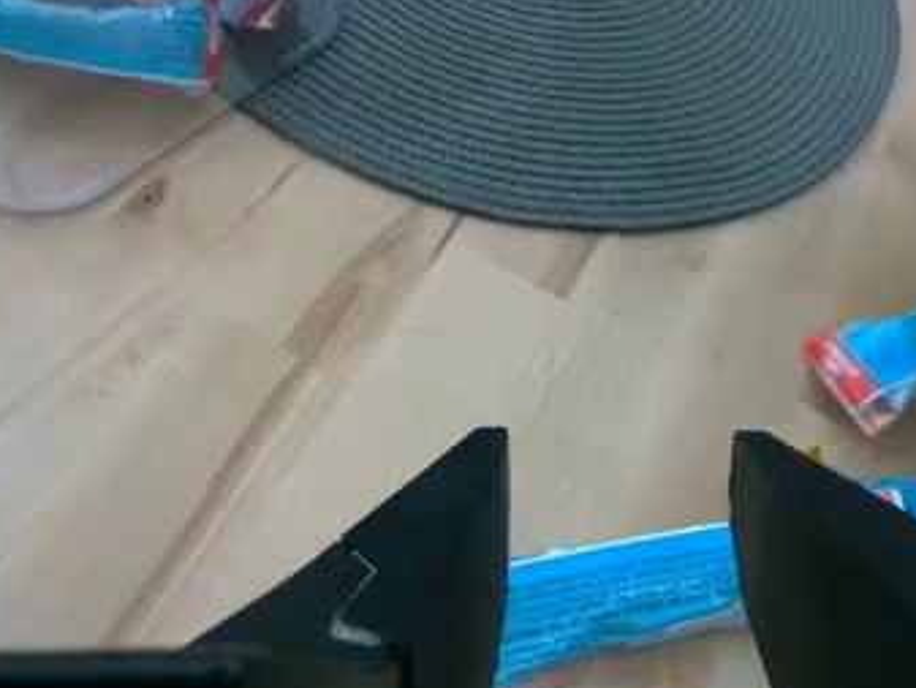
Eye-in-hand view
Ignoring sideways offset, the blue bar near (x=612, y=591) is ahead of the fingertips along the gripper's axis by 0.09 metres.
